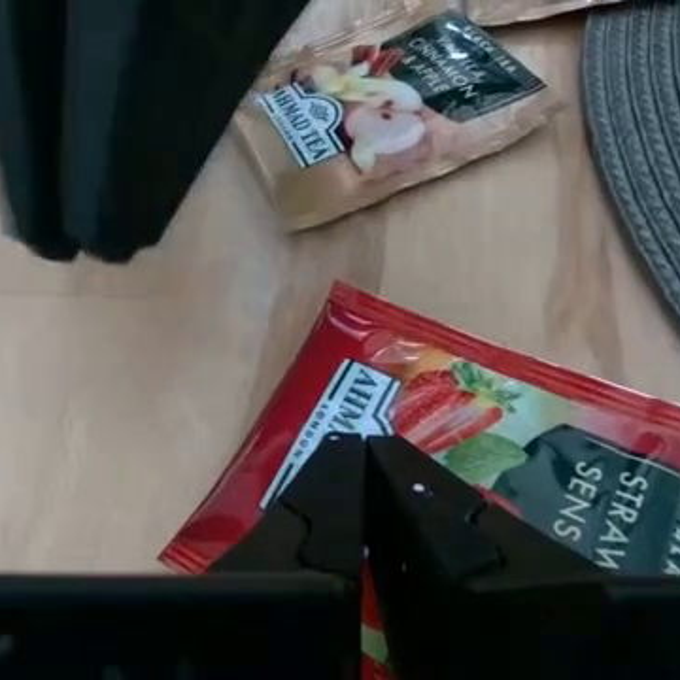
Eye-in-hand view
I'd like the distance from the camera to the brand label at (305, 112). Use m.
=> It's about 0.151 meters away.
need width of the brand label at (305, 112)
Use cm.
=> Maybe 1.5 centimeters.
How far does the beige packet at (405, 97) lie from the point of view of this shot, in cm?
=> Depth: 14.7 centimeters.
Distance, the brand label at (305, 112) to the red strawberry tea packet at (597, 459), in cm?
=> My estimate is 10.3 centimeters.
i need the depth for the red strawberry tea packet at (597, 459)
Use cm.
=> It's roughly 10.0 centimeters from the lens.
